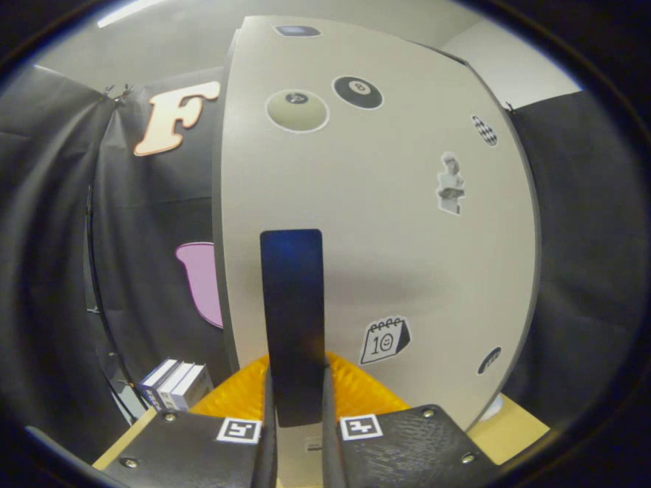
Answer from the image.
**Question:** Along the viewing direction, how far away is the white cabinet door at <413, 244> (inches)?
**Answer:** Roughly 7.1 inches.

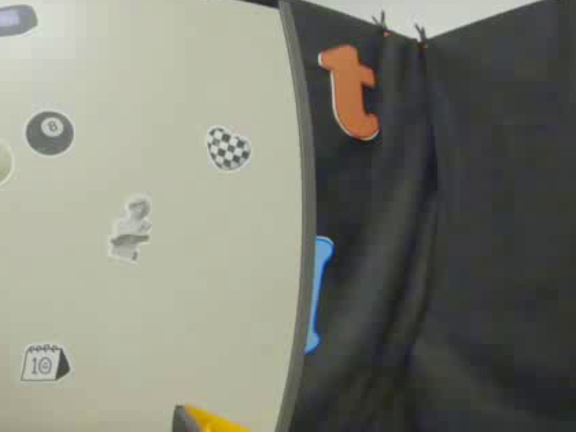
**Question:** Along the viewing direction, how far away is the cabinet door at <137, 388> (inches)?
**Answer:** Roughly 13.9 inches.

